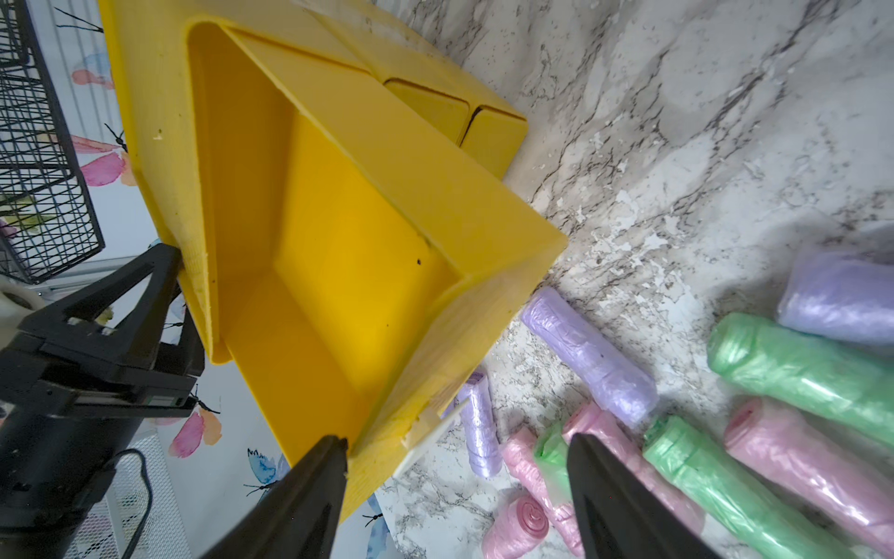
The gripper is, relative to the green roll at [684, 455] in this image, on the left.
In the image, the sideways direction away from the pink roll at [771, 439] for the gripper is left.
